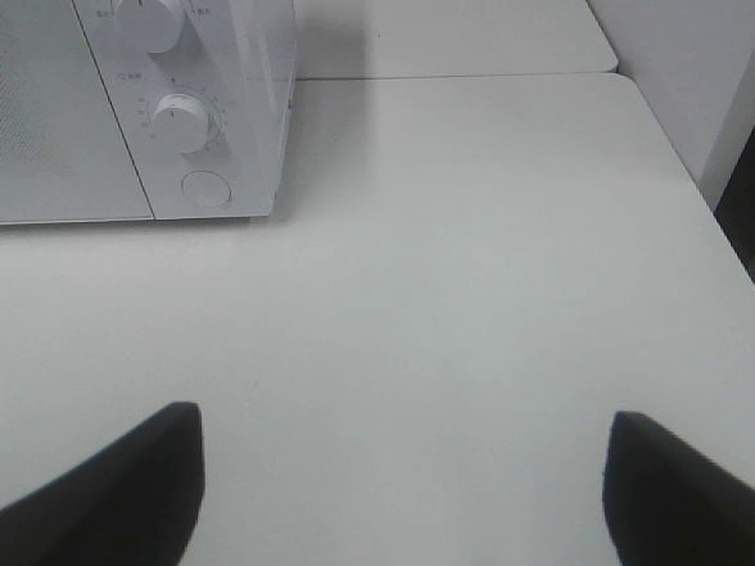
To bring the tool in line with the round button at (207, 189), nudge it left.
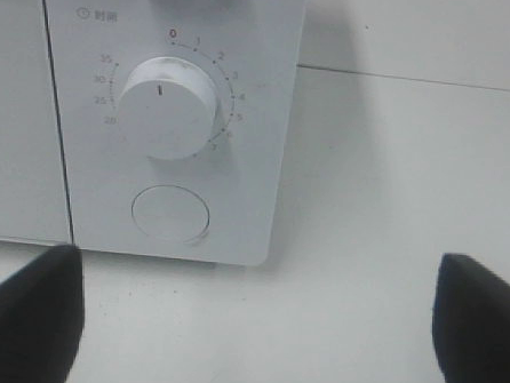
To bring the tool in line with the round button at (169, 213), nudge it left.
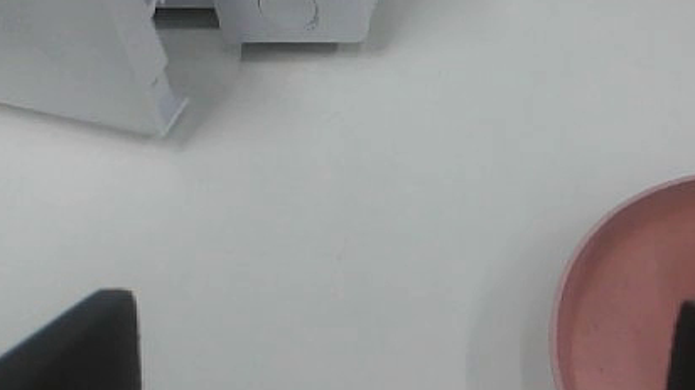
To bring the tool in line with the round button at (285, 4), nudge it left.
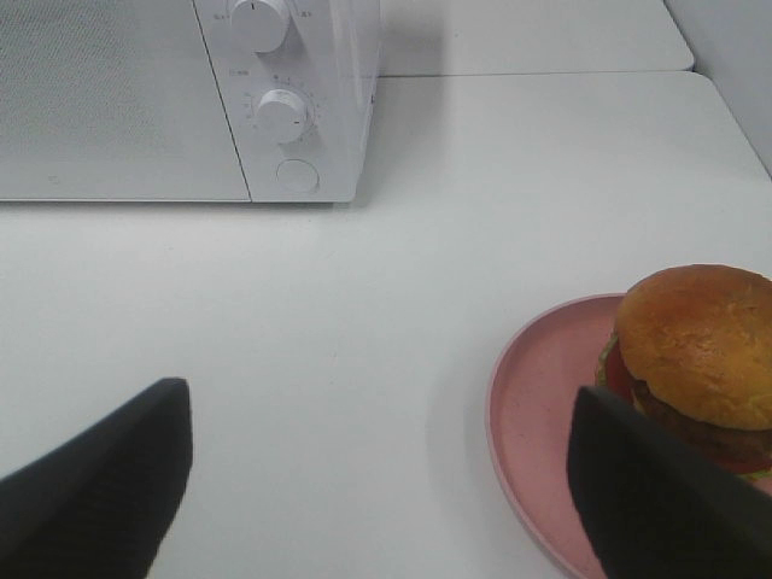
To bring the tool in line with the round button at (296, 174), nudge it left.
